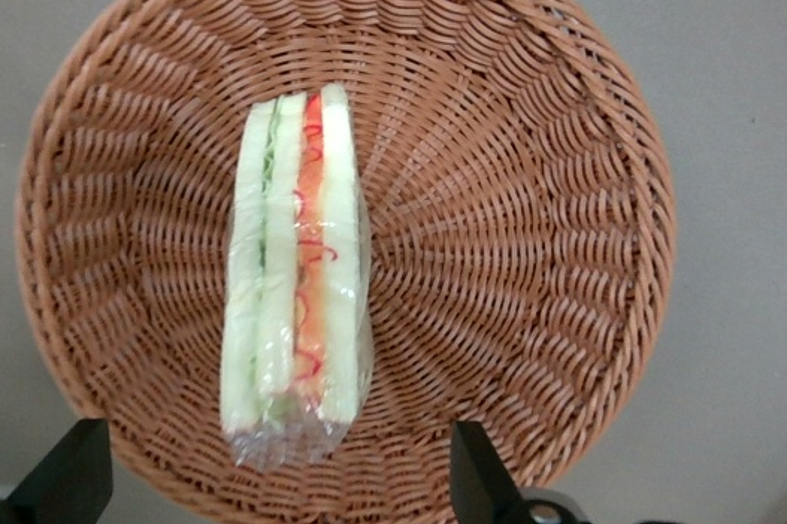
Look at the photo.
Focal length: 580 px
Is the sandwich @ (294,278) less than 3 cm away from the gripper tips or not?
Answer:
no
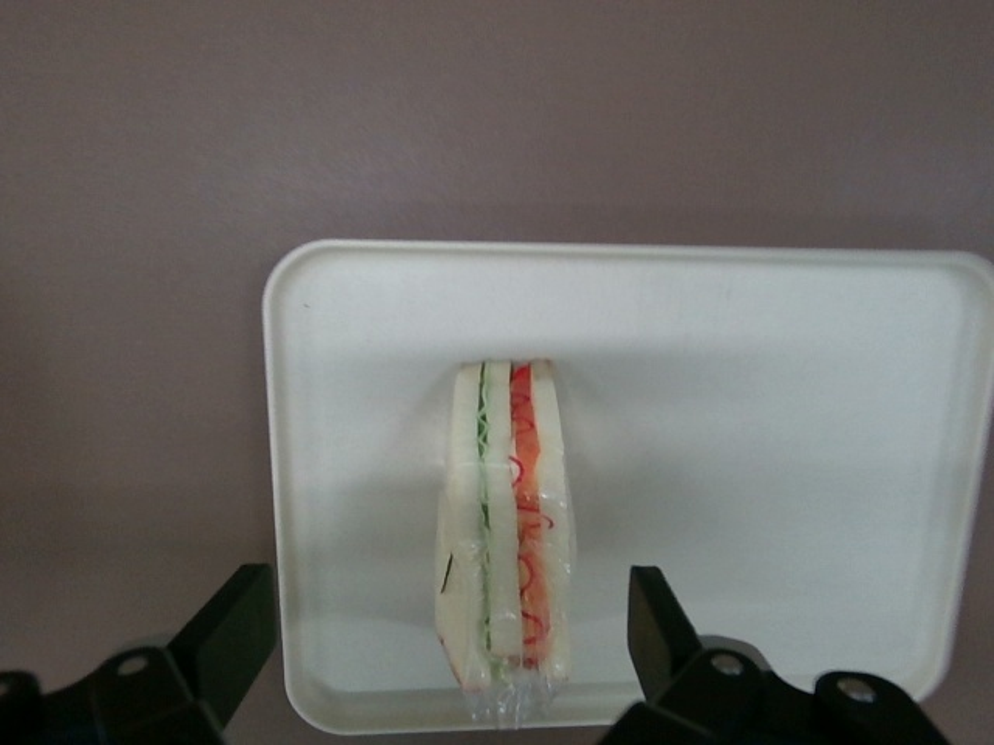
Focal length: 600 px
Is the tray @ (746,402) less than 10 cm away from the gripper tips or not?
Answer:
no
